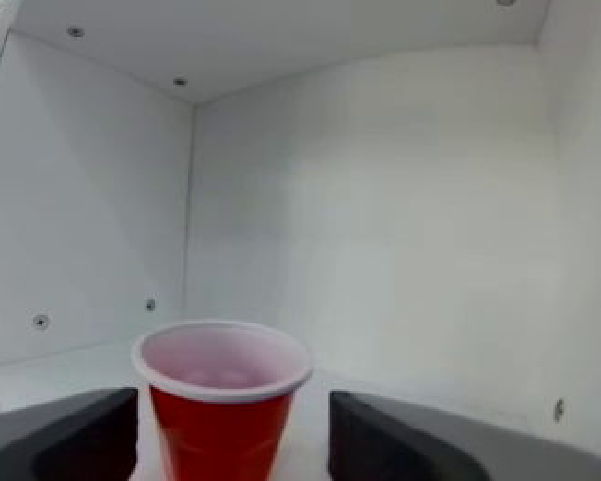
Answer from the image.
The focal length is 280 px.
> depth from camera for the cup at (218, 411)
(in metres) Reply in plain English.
Maybe 0.082 meters.
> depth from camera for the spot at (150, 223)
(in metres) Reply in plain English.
Maybe 0.292 meters.
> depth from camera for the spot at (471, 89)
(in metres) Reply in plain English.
Maybe 0.210 meters.
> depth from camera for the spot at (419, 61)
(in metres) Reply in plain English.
Maybe 0.227 meters.
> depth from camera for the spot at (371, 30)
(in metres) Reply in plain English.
Maybe 0.209 meters.
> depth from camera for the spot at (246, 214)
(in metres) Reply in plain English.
Maybe 0.305 meters.
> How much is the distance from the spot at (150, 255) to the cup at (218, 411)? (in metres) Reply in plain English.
0.262 meters or so.
